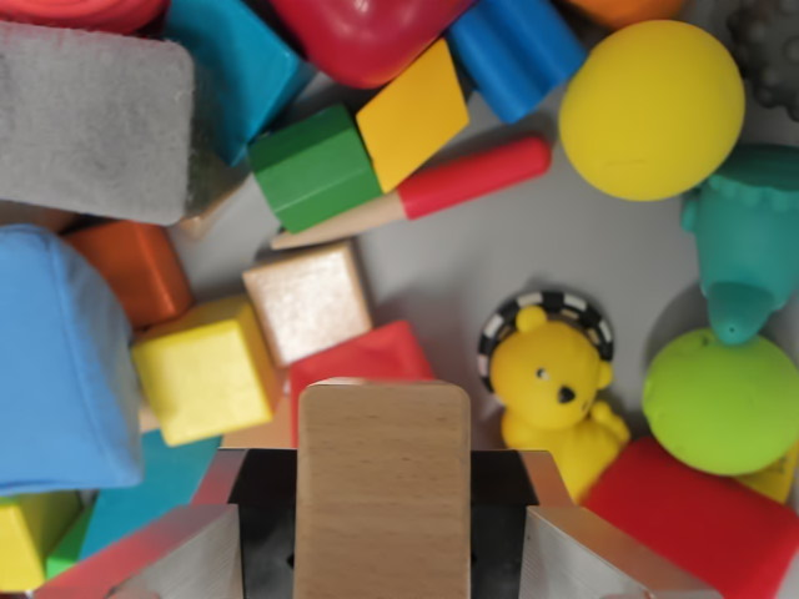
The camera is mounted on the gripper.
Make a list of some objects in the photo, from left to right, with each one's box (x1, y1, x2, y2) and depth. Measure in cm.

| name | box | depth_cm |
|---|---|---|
| blue fabric block | [0, 225, 141, 495] | 21.3 |
| yellow cube | [0, 492, 81, 593] | 27.2 |
| gray felt eraser | [0, 22, 203, 225] | 17.7 |
| green block | [46, 507, 94, 579] | 27.6 |
| blue fabric block | [80, 431, 220, 559] | 27.8 |
| yellow cube | [132, 296, 281, 446] | 24.6 |
| blue fabric block | [165, 0, 313, 166] | 20.8 |
| green block | [250, 105, 382, 232] | 23.1 |
| red wooden block | [290, 321, 436, 447] | 25.7 |
| yellow cube | [356, 39, 469, 192] | 22.2 |
| blue fabric block | [447, 0, 587, 124] | 22.6 |
| yellow bear toy | [479, 292, 629, 502] | 25.9 |
| yellow ball | [559, 20, 745, 201] | 20.6 |
| red wooden block | [586, 438, 799, 599] | 24.6 |
| lime green ball | [643, 328, 799, 475] | 24.3 |
| teal rubber toy | [683, 145, 799, 344] | 22.9 |

